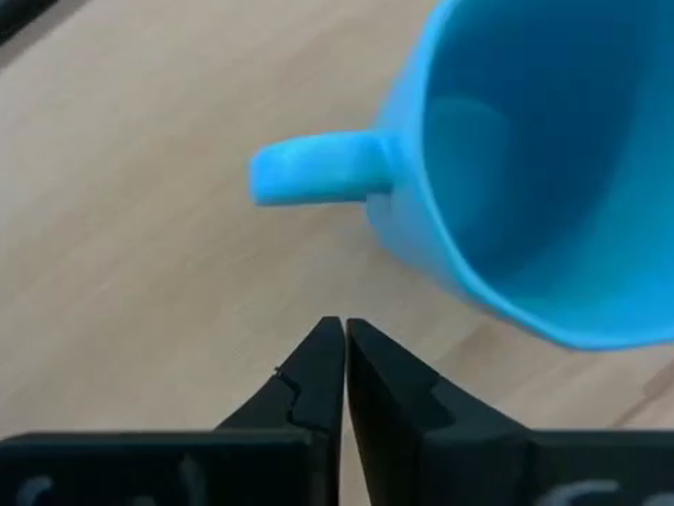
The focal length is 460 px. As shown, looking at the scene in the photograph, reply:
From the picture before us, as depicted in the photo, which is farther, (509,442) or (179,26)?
(179,26)

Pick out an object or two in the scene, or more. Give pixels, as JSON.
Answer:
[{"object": "mug", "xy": [580, 167]}]

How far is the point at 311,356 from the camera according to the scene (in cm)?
8.2

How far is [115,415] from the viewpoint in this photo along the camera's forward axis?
17.5 cm

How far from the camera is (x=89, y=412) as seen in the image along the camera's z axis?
17.4 centimetres

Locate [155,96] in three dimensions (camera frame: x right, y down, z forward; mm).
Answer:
(-72, -62, 176)

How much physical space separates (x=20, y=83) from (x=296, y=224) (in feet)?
0.40

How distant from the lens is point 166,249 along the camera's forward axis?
17.7 centimetres

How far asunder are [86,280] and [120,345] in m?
0.03

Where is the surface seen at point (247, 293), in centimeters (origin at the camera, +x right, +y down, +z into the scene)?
(-3.6, 1.6, 18.1)

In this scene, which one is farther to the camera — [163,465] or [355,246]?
[355,246]

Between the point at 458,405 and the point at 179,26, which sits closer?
the point at 458,405

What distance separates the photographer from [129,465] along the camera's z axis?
0.112 feet

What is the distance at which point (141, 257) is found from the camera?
0.576ft

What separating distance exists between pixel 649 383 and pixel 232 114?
0.26 metres

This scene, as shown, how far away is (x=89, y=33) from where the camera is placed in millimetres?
172

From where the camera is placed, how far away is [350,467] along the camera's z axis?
0.763ft

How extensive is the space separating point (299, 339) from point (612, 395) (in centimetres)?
18.5
